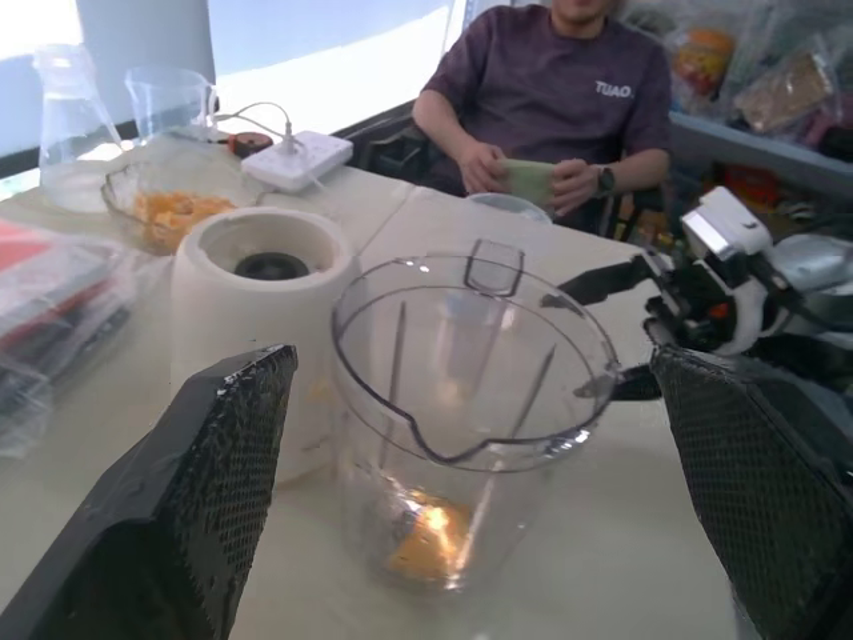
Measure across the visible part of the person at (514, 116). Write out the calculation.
True size ≈ 53.6 cm
Edges: (413, 116), (668, 116)
Size in pixels = 668 - 413 = 255 px
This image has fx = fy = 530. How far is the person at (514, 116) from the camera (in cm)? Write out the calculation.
Depth = focal length * true size / size in pixels = 530 * 53.6 / 255 = 111.4 cm
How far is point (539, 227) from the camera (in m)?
0.75
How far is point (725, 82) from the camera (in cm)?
135.1
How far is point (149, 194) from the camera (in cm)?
56.9
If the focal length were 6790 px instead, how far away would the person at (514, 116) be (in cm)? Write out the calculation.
Depth = focal length * true size / size in pixels = 6790 * 53.6 / 255 = 1427.2 cm
